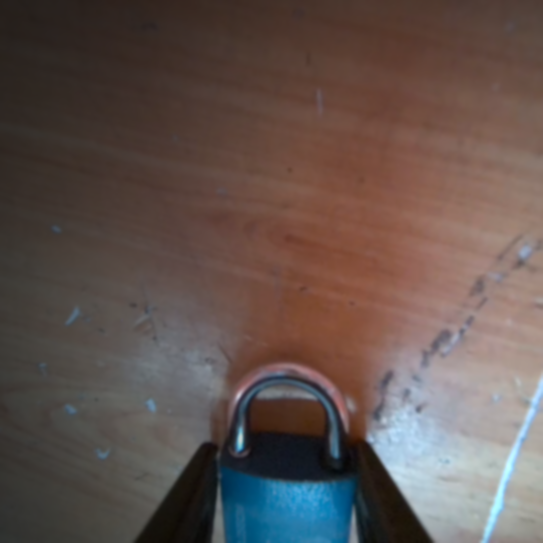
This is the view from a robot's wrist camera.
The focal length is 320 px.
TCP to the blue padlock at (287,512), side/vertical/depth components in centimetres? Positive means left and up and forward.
-0.2, -0.2, -1.2
